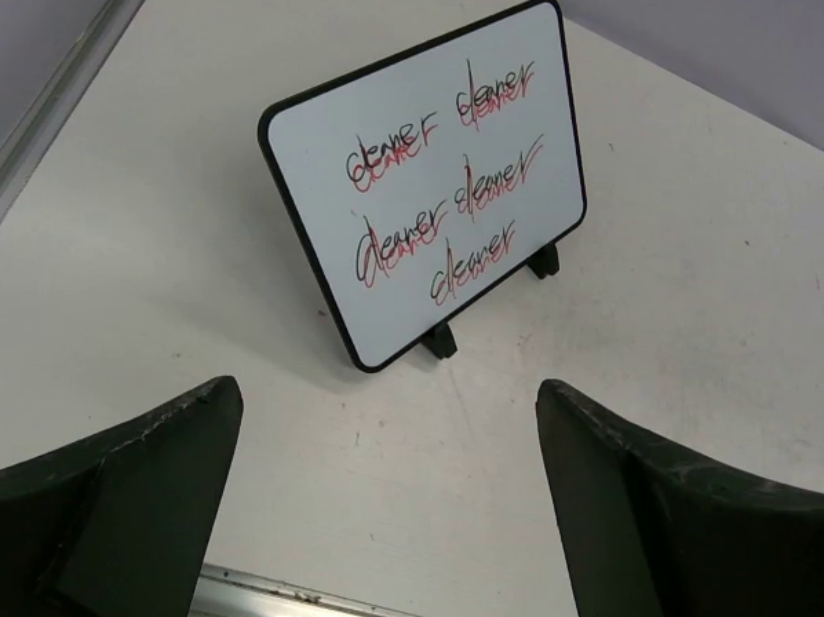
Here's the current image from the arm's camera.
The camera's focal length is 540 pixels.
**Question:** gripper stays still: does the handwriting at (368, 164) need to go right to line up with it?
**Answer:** Yes

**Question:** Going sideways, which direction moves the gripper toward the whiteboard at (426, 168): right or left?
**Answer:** Right

